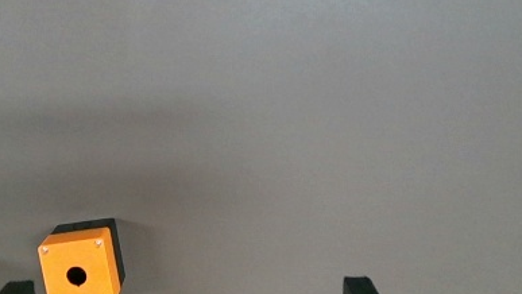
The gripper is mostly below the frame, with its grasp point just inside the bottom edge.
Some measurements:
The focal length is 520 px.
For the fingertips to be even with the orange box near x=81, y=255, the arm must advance 0.375 meters.
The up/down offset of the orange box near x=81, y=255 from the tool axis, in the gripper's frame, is 0.153 meters down.
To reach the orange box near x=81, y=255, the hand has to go left.
